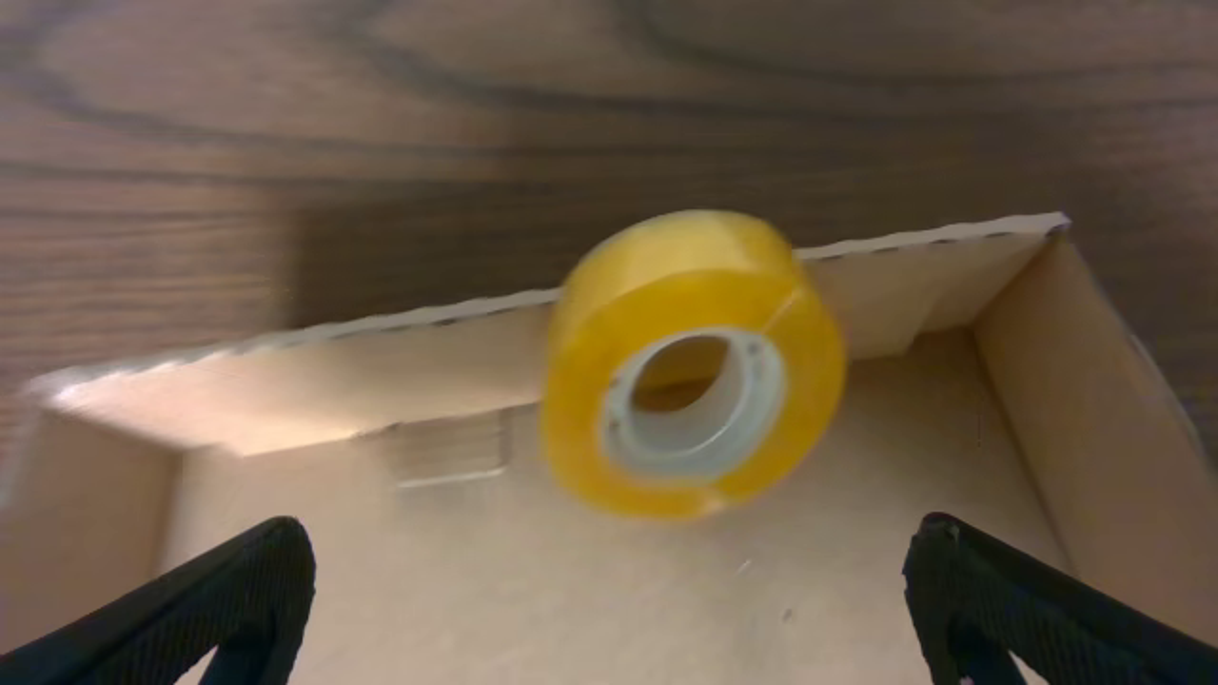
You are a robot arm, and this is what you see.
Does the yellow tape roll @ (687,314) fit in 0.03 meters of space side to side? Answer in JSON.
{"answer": false}
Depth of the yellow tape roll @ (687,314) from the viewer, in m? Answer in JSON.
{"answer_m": 0.094}
